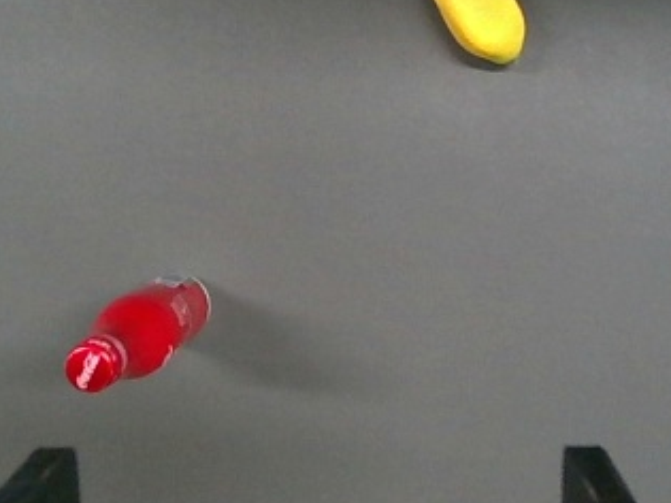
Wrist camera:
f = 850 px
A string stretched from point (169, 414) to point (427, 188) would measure twenty-six centimetres.
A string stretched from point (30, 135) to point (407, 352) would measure thirty-three centimetres.
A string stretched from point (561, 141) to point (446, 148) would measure nine centimetres.
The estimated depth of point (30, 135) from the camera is sixty-four centimetres.
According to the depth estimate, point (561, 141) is sixty-one centimetres from the camera.
